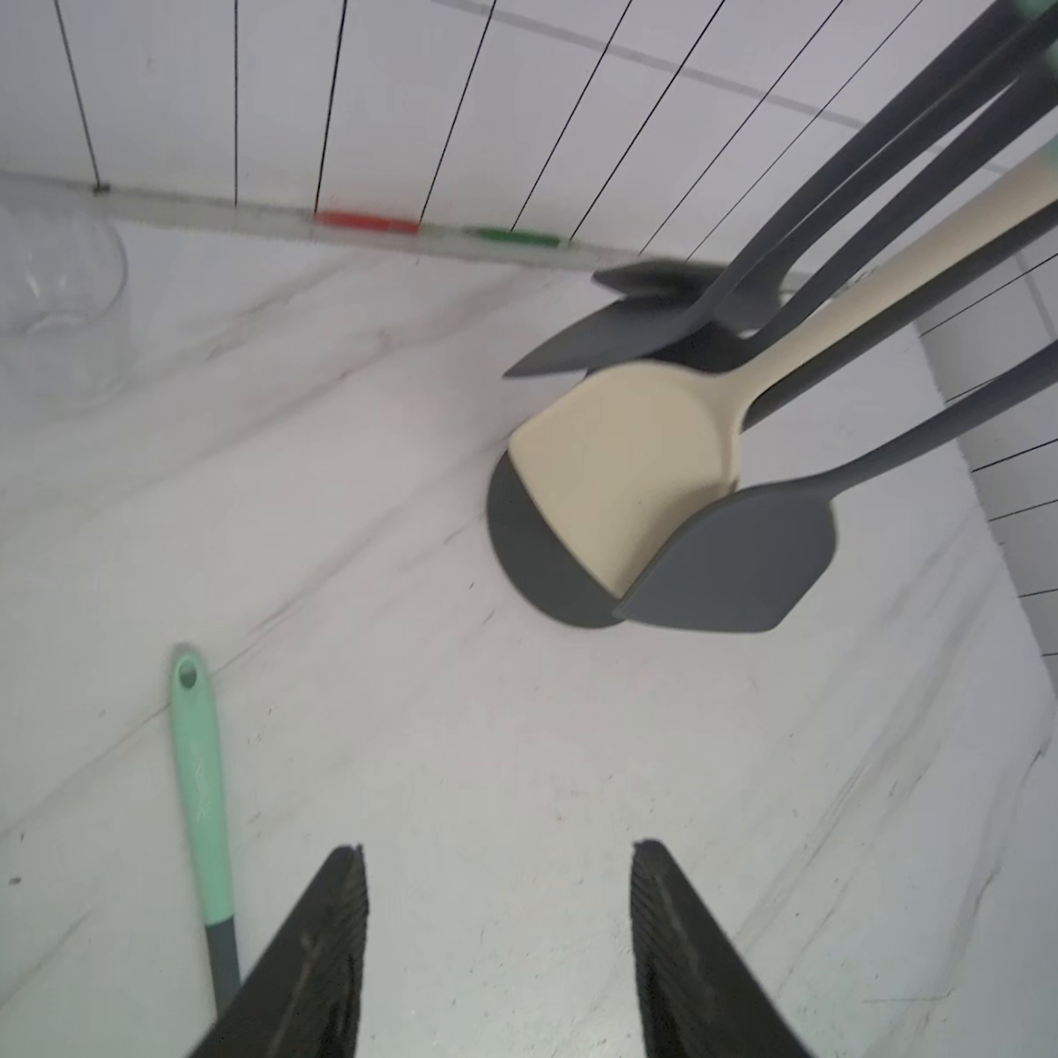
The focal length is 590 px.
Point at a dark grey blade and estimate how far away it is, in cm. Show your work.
Position in the image: (743, 560)
Edge pixels: (683, 629), (810, 480)
Size in pixels = √((810 − 683)² + (629 − 480)²) = 196 px
Physical size ≈ 9.1 cm
Distance from the camera = focal length × physical size / size in pixels = 590 × 9.1 / 196 = 27.4 cm
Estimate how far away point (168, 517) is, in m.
0.311
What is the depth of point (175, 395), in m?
0.329
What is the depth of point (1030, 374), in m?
0.166
